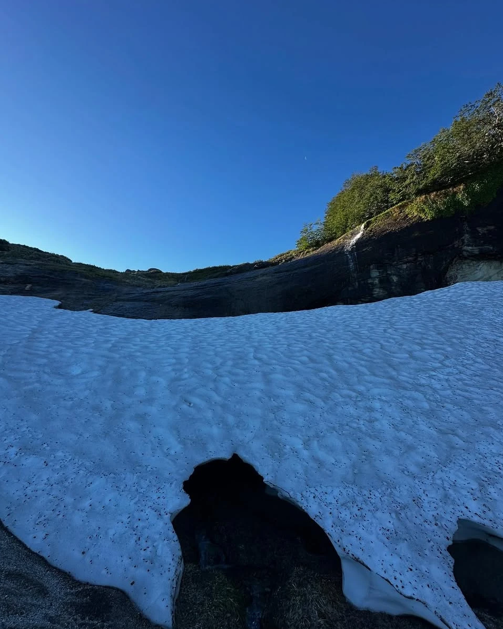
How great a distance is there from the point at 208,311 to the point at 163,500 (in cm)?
1275

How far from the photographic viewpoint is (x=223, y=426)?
4.27 m

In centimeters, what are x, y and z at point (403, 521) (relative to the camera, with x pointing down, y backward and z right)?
(231, -298, 169)

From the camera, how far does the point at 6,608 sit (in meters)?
2.17

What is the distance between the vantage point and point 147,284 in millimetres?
20374

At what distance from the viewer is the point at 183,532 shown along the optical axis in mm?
3409

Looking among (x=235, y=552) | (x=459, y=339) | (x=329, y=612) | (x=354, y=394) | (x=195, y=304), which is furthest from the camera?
(x=195, y=304)

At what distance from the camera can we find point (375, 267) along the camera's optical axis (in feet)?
50.8

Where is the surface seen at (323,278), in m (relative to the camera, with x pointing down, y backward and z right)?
(-2.01, -16.36, 4.19)

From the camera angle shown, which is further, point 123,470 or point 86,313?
point 86,313

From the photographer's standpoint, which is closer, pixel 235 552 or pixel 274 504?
pixel 235 552

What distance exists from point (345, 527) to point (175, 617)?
1.82 meters

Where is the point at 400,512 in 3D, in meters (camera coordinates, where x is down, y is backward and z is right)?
(2.27, -3.07, 1.70)

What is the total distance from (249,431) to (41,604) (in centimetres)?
265

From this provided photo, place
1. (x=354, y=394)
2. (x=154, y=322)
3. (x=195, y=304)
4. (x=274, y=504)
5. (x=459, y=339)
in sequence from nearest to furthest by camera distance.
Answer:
(x=274, y=504) → (x=354, y=394) → (x=459, y=339) → (x=154, y=322) → (x=195, y=304)

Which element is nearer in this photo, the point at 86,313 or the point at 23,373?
the point at 23,373

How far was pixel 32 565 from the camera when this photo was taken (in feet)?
8.35

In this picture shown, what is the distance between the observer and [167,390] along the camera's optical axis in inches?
198

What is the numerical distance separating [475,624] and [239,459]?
10.1ft

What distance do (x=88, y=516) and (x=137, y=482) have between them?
54 cm

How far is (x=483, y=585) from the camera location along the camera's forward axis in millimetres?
2723

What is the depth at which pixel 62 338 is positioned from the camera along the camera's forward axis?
684cm

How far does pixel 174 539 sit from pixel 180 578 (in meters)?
0.32
